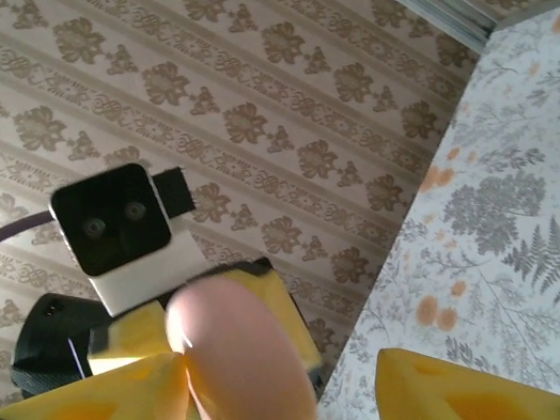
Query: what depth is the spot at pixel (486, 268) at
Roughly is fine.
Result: approx. 47 centimeters
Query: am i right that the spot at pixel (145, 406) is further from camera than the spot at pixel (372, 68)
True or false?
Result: false
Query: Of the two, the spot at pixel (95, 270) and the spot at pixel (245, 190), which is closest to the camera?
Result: the spot at pixel (95, 270)
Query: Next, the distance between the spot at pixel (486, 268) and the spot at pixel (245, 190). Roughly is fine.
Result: approx. 38 centimeters
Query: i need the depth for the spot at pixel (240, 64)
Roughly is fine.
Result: approx. 66 centimeters
